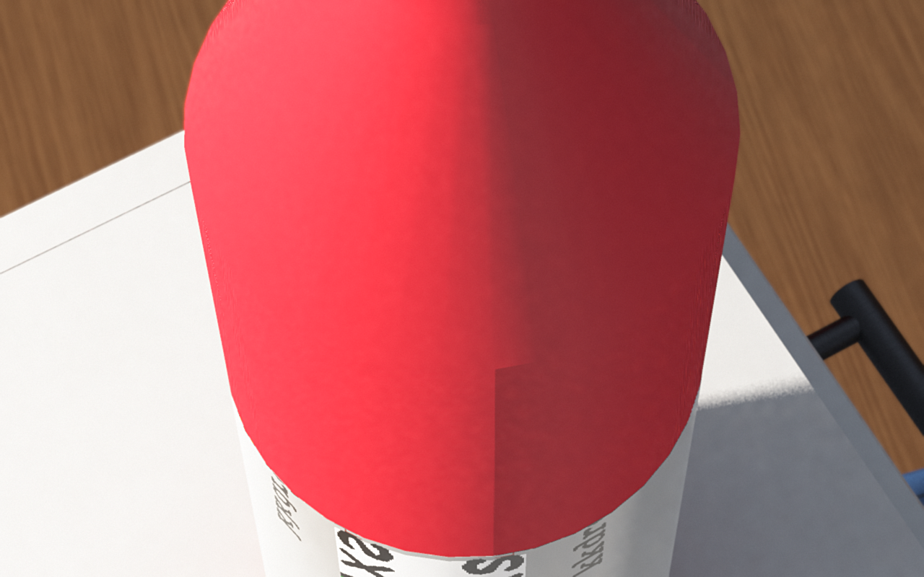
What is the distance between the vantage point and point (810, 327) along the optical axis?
6.796ft

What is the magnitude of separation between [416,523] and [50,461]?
210 mm

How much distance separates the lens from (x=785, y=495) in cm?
66.1

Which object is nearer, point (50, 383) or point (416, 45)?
point (416, 45)

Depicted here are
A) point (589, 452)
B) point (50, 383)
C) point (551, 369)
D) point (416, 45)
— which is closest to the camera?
point (416, 45)

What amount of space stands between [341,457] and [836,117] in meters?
1.727

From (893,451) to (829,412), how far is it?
1377 mm

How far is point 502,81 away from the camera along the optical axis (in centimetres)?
39.1

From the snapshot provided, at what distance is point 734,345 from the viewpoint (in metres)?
0.678

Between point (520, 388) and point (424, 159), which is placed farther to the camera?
point (520, 388)

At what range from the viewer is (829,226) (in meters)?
2.110

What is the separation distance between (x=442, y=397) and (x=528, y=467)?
3.4cm

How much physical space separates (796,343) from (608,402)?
0.257m

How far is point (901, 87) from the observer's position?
216.5 centimetres

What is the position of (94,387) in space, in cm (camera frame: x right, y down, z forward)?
(-8.9, 2.4, 67.5)

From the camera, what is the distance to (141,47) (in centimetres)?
218.6

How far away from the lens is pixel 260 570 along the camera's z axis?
653mm

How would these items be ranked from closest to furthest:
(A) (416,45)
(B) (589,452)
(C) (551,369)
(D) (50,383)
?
(A) (416,45)
(C) (551,369)
(B) (589,452)
(D) (50,383)

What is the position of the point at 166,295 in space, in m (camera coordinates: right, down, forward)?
(-0.073, 0.002, 0.686)

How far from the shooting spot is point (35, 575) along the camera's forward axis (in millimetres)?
653

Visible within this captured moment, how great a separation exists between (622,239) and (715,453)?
0.845 feet

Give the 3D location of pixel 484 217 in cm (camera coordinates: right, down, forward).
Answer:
(0.3, -1.0, 40.3)
